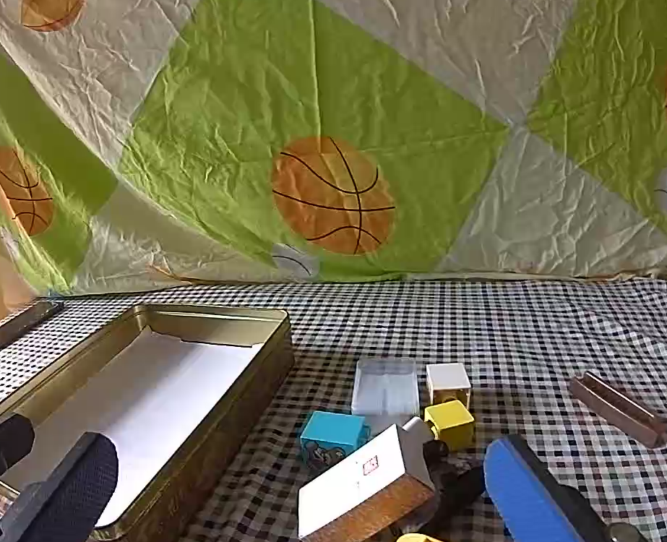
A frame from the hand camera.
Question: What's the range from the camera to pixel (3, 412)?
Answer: Approximately 28.9 cm.

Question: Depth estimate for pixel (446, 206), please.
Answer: Approximately 54.9 cm.

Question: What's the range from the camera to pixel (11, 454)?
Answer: Approximately 12.6 cm.

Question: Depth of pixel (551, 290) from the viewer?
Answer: Approximately 53.6 cm.

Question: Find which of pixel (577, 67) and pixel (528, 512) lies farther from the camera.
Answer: Pixel (577, 67).

